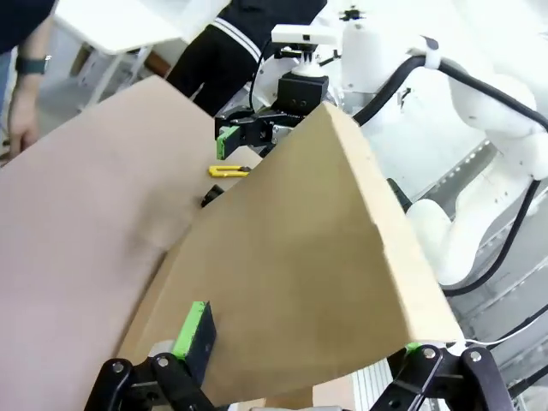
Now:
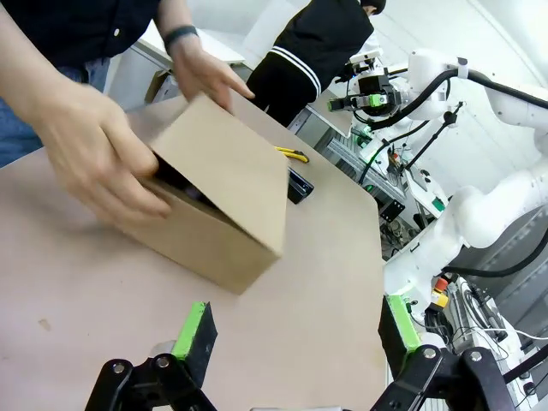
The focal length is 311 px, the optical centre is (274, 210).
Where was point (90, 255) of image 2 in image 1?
out of view
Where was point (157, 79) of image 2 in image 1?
[82, 52]
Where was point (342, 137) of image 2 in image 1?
hidden
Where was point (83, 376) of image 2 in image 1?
out of view
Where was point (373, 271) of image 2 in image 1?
hidden
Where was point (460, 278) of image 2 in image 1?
hidden
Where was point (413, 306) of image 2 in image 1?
hidden
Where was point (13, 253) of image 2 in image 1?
out of view
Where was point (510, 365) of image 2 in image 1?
hidden
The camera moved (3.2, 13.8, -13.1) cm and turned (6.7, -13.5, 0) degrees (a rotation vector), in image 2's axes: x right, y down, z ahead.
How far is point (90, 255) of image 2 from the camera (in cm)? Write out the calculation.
Same point in image 1: out of view, so can't triangulate
Depth ≈ 28.9 cm
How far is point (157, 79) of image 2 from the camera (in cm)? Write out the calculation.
Same point in image 1: (82, 52)
Lens distortion: too large to triangulate
Depth ≈ 190.2 cm
